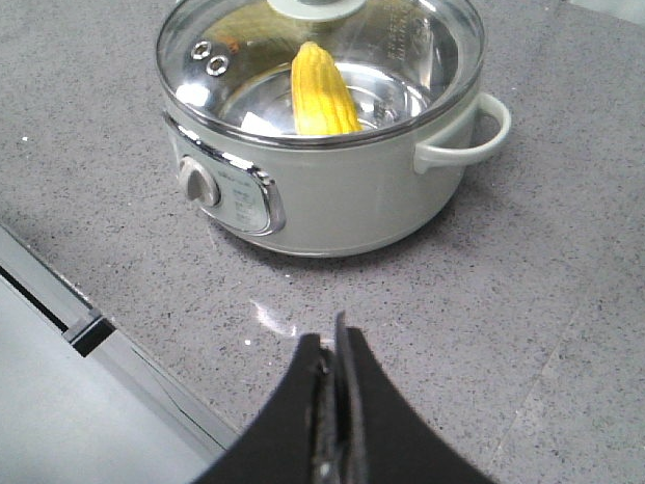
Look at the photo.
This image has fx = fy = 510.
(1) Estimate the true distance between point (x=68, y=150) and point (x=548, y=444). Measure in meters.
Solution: about 0.491m
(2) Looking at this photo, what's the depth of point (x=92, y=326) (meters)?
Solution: about 0.481m
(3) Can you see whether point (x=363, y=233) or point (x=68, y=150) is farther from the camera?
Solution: point (x=68, y=150)
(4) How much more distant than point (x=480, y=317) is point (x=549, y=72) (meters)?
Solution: about 0.175m
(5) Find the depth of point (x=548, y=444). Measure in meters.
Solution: about 0.329m
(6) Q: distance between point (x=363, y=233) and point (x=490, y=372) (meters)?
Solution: about 0.131m
